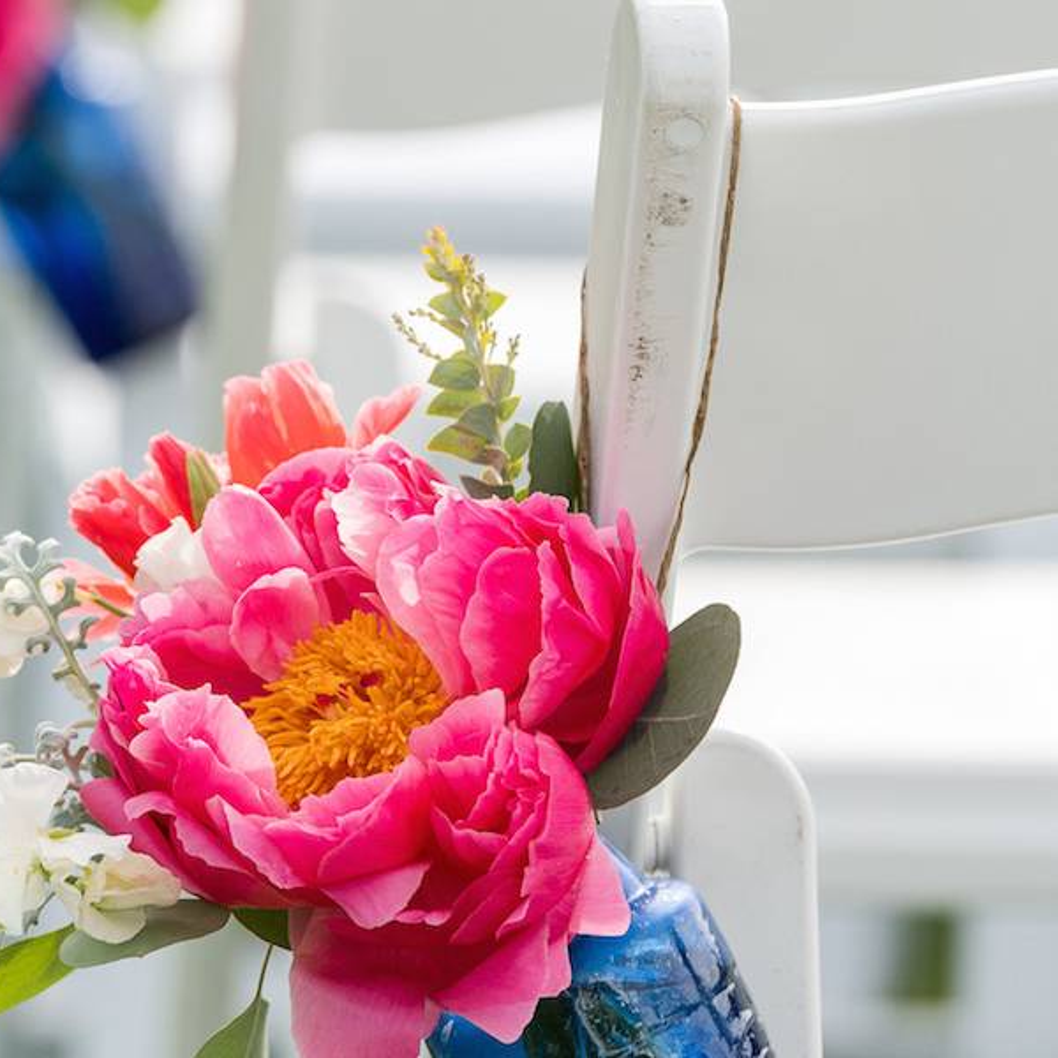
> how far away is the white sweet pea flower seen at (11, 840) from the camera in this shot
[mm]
973mm
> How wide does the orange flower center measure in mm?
46mm
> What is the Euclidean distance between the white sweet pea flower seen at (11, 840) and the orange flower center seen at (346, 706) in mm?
89mm
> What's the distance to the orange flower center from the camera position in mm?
980mm
